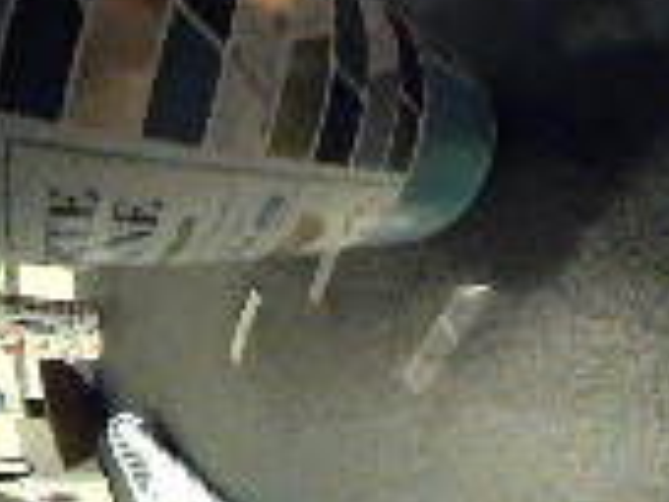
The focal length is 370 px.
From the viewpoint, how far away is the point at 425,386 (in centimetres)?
13.8

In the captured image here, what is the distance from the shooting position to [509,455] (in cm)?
11.4

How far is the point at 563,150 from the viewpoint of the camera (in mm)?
97

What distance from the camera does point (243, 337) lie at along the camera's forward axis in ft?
0.72

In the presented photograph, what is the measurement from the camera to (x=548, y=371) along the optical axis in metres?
0.10

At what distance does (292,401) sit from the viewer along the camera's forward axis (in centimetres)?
19.4

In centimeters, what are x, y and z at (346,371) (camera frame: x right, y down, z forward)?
(0.3, 5.3, 16.6)

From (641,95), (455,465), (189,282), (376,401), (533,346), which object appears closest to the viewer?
(641,95)

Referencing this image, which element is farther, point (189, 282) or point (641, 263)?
point (189, 282)

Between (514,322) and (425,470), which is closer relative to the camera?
(514,322)

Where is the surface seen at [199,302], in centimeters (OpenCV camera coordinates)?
(-9.4, 3.8, 26.7)

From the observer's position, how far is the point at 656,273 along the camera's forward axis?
79 millimetres

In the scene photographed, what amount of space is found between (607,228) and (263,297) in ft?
0.56

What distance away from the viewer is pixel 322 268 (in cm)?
17.6

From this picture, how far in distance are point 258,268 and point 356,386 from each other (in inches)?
3.38

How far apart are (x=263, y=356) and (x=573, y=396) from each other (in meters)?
0.16

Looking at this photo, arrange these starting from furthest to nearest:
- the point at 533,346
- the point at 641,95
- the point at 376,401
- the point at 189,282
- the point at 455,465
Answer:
the point at 189,282, the point at 376,401, the point at 455,465, the point at 533,346, the point at 641,95

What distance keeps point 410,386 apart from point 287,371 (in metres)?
0.07

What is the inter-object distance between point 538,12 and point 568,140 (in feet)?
0.17

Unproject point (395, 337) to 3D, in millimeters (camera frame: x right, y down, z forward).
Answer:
(22, 34, 147)

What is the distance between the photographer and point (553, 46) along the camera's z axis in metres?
0.10

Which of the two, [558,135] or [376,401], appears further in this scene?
[376,401]
